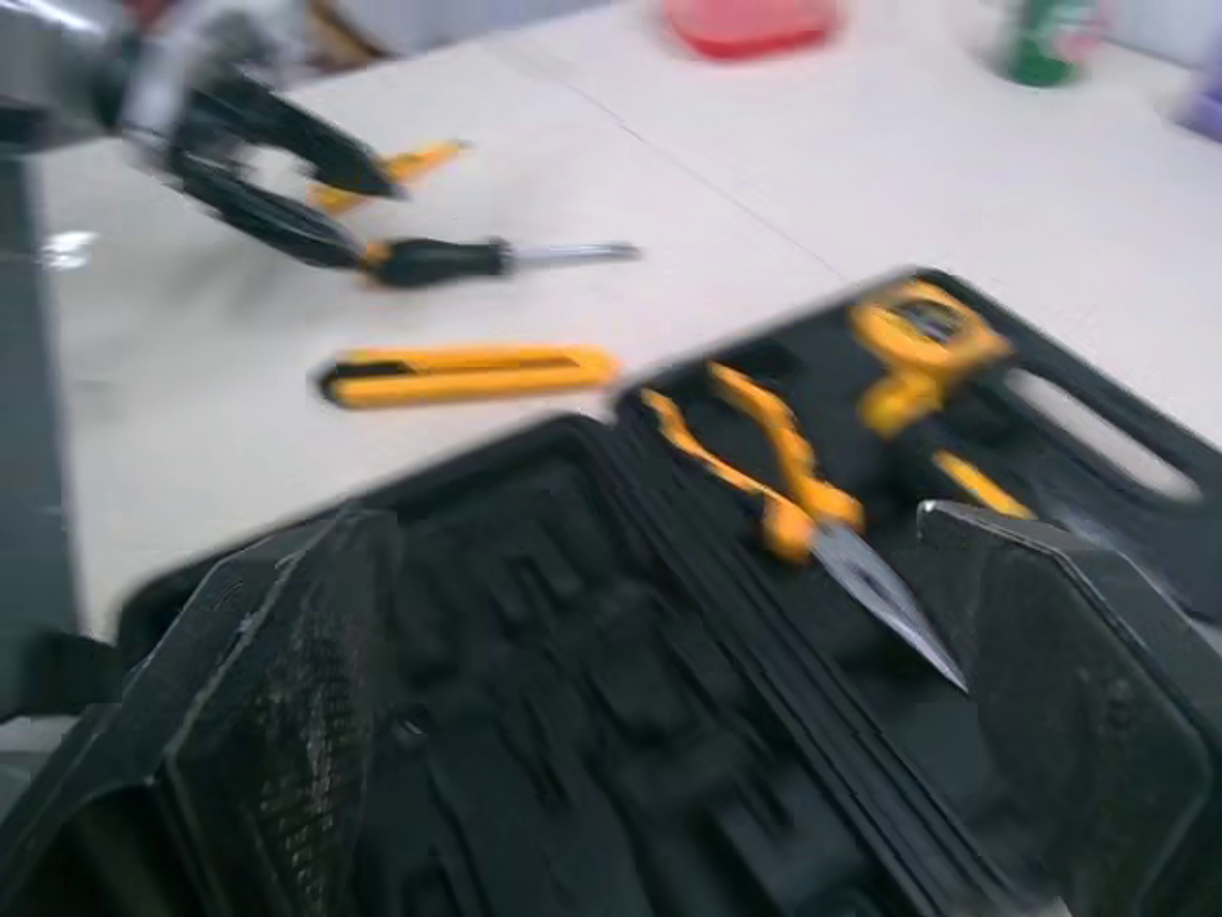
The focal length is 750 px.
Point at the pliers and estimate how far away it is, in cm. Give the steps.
Position in the image: (821, 520)
Edge pixels: (786, 558), (852, 497)
Size in pixels = sqrt((852 - 786)^2 + (558 - 497)^2) = 90 px
Real size ≈ 3.3 cm
Depth = focal length * real size / size in pixels = 750 * 3.3 / 90 = 27.5 cm
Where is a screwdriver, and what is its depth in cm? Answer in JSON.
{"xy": [409, 262], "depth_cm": 41.2}
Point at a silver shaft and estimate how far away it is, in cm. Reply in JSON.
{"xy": [545, 256], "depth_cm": 43.2}
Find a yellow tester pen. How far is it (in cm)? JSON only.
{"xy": [913, 325], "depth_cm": 32.5}
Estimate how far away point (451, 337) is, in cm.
39.0
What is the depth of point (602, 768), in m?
0.223
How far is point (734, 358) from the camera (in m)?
0.326
